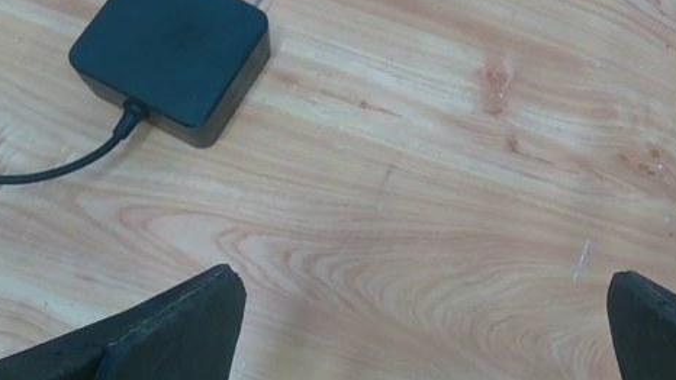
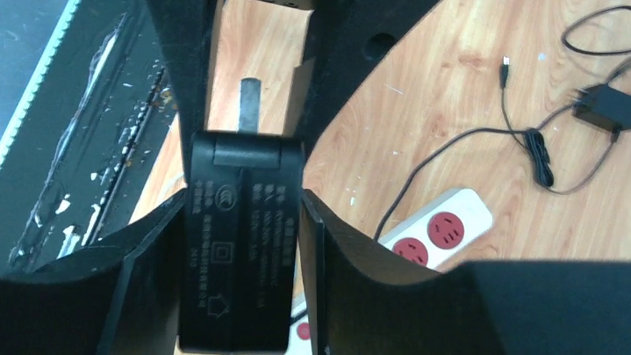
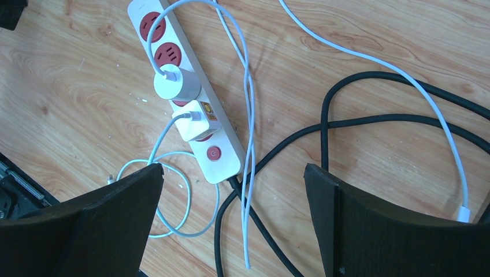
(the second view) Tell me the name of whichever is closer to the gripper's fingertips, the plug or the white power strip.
the white power strip

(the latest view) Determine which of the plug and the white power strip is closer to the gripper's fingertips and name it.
the plug

